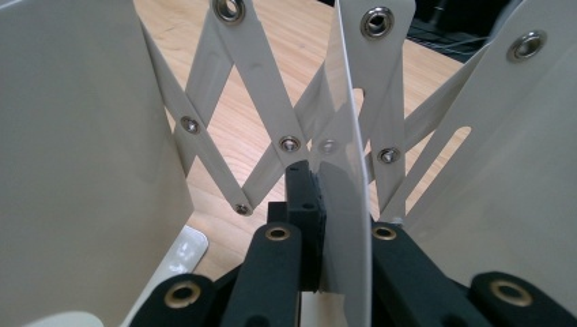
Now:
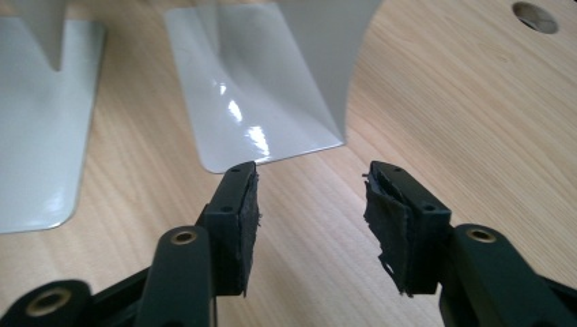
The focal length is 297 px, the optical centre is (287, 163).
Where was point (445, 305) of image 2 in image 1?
on the gripper
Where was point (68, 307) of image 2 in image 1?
on the gripper
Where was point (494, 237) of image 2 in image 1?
on the gripper
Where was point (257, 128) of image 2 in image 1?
out of view
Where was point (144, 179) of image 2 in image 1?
out of view
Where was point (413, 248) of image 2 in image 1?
on the gripper
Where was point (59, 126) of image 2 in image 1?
out of view
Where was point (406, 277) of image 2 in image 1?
on the gripper
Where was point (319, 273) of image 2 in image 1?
out of view
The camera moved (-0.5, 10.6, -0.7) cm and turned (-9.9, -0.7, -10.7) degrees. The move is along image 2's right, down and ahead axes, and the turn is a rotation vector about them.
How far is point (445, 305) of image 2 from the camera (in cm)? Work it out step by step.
In image 1: it moves with the camera, so can't triangulate
Depth ≈ 6.8 cm
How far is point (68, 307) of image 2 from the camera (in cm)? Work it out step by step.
In image 1: it moves with the camera, so can't triangulate
Depth ≈ 5.0 cm
